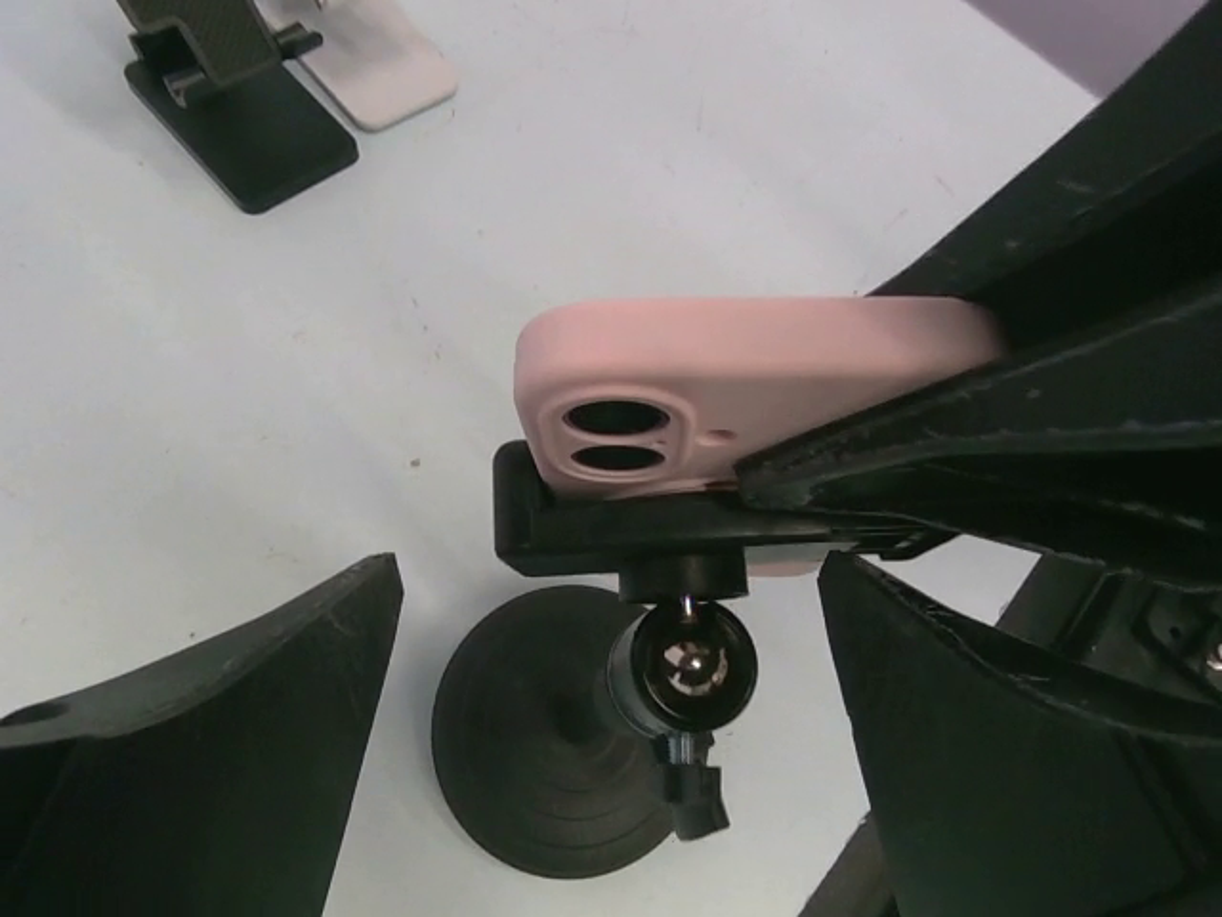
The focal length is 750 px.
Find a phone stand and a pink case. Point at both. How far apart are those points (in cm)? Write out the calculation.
Phone stand: pixel (210, 75), depth ~ 33.5 cm
Pink case: pixel (673, 386), depth ~ 10.7 cm
Gap across the image ~ 25.3 cm
Depth gap = 33.5 - 10.7 = 22.8 cm
Straight-line distance = sqrt(gap across the image**2 + depth gap**2) = sqrt(25.3**2 + 22.8**2) = 34.1 cm
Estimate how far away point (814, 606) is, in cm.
34.8
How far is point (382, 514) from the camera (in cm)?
33.1
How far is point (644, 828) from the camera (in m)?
0.296
